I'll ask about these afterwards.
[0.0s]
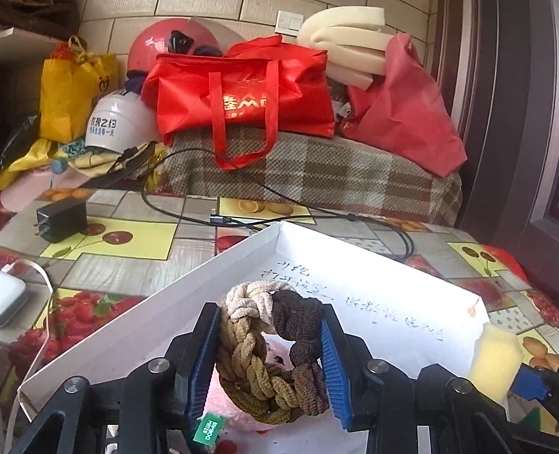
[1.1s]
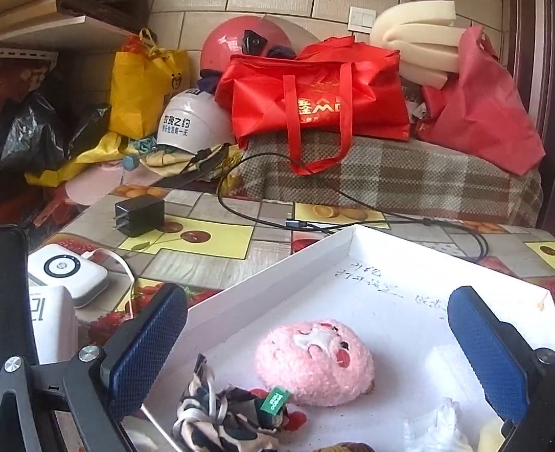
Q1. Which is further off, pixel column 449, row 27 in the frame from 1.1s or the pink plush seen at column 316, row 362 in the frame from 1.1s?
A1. Pixel column 449, row 27 in the frame from 1.1s is further away.

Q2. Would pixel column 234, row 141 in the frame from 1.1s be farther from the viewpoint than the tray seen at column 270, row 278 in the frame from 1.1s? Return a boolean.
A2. true

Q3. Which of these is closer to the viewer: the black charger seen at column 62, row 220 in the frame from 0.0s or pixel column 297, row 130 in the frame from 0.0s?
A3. Looks like the black charger seen at column 62, row 220 in the frame from 0.0s.

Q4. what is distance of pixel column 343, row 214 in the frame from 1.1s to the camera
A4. I'd estimate 0.516 meters.

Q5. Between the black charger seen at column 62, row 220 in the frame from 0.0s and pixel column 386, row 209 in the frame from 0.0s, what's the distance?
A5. It's about 0.624 meters.

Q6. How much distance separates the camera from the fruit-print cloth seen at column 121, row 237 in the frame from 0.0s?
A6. 0.318 meters.

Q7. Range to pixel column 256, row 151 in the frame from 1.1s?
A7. Somewhere near 0.635 meters.

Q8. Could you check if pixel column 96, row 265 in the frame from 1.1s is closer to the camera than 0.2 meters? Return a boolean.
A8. false

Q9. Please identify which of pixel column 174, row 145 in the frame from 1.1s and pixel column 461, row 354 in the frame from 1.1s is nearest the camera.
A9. Pretty sure it's pixel column 461, row 354 in the frame from 1.1s.

